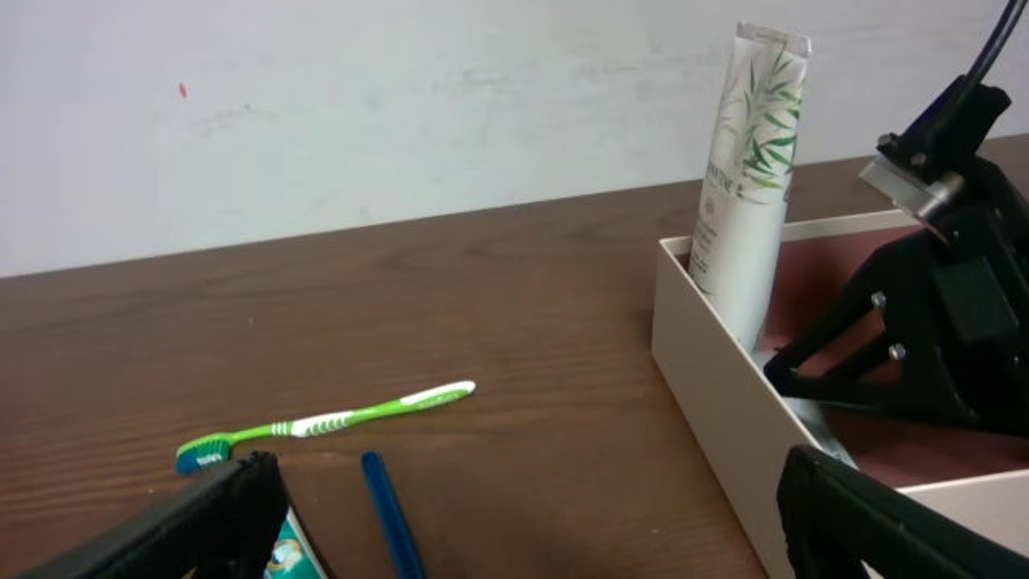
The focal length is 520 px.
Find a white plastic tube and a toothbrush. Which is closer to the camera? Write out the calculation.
White plastic tube: at (745, 193), depth: about 25.2 cm
Toothbrush: at (204, 451), depth: about 31.4 cm
Comparison: 25.2 < 31.4
Closer: white plastic tube
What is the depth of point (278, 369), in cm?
39.2
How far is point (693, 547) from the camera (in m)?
0.25
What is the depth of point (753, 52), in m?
0.25
